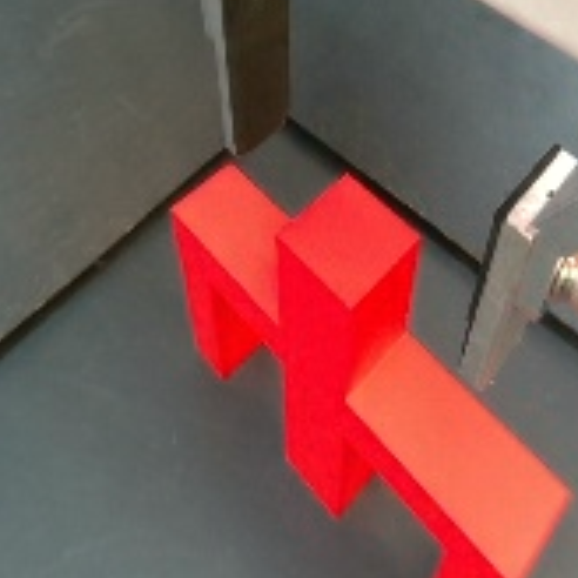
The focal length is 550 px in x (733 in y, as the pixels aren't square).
Is distance camera to the spot at pixel column 93, row 526 smaller than 100mm? True or false?
=> false
Looking at this photo, what's the depth of the spot at pixel column 273, row 241? Measure in millimeters. Leave out the unit.
=> 209
How far off is the spot at pixel column 142, row 174 from whoever took this picture? Measure in millimeters. Leave out the unit.
=> 306
